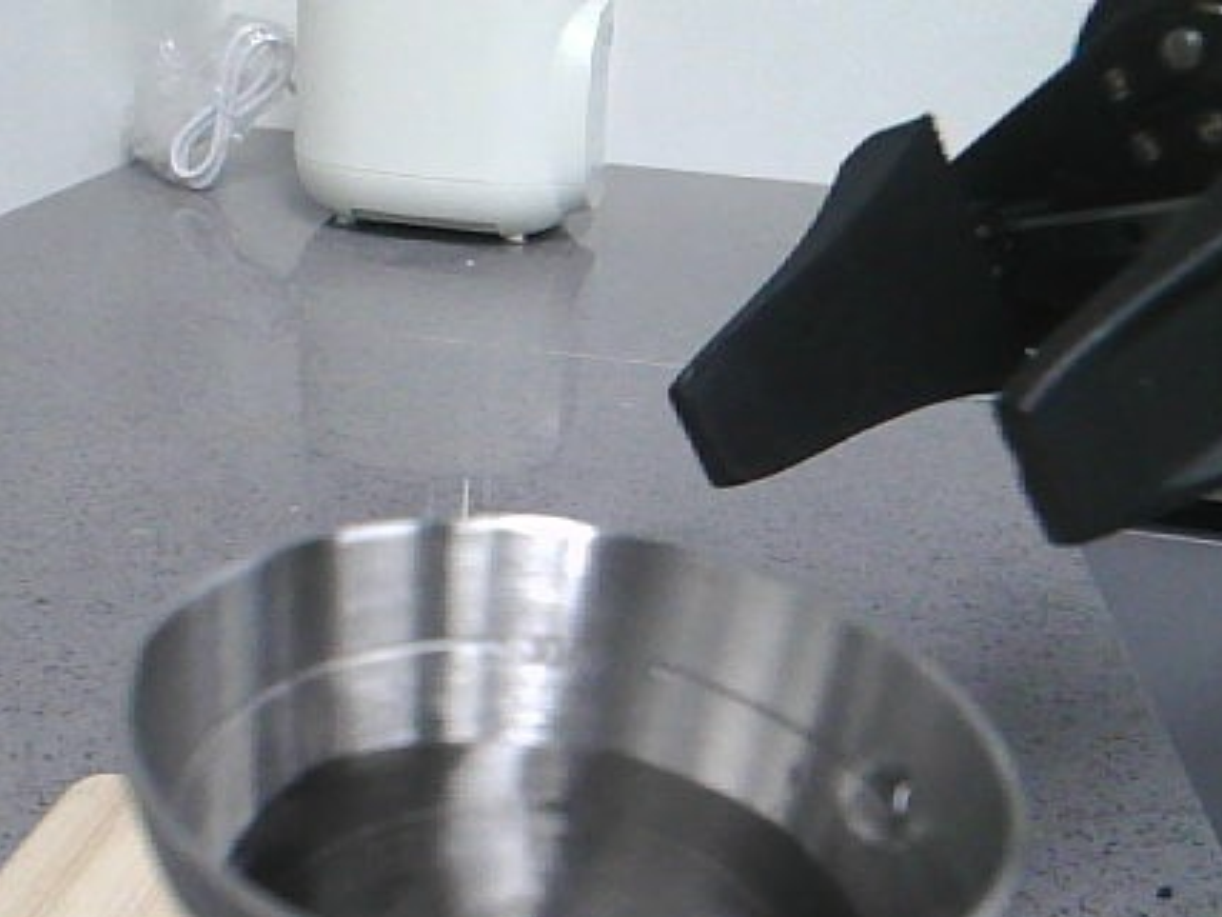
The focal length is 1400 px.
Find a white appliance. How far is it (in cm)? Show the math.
Location: (446, 112)
Edge pixels: (301, 113), (604, 121)
Apparent size = sqrt((604 - 301)^2 + (121 - 113)^2) = 303 px
Actual size ≈ 20.5 cm
Distance from the camera = focal length * actual size / apparent size = 1400 * 20.5 / 303 = 94.7 cm
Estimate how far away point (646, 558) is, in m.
0.10
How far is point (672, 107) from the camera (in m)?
1.23
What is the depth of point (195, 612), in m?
0.08
